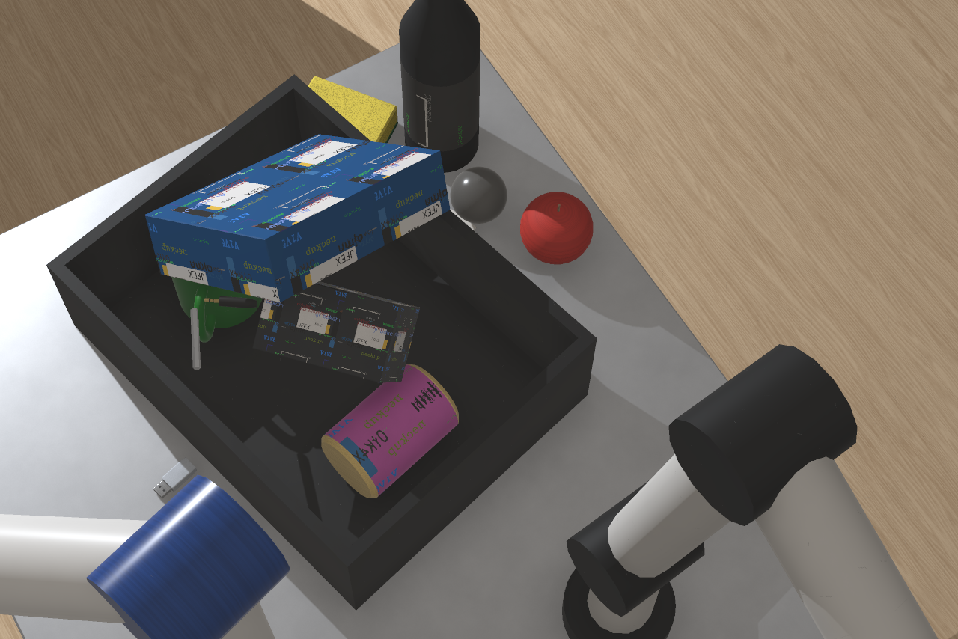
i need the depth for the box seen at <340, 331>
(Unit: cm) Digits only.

140

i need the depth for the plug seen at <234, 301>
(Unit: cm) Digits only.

148

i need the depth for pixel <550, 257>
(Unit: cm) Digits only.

157

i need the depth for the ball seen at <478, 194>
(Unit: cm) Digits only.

158

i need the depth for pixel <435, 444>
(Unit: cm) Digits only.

151

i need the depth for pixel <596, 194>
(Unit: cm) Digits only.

237

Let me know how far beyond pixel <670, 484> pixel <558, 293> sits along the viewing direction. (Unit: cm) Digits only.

53

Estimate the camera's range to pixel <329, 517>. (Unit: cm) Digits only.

148

